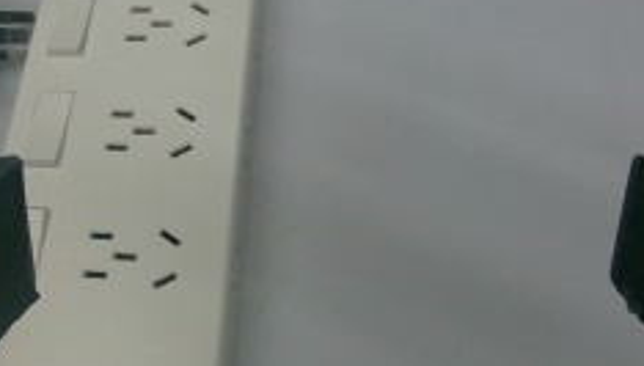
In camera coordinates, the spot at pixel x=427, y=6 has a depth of 24.7 centimetres.
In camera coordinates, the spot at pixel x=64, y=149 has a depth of 20.2 centimetres.
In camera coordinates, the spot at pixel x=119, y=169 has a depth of 20.0 centimetres.
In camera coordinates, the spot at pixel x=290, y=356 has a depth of 20.6 centimetres.
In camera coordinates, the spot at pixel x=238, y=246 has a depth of 20.3 centimetres.
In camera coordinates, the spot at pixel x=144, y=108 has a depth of 20.7 centimetres.
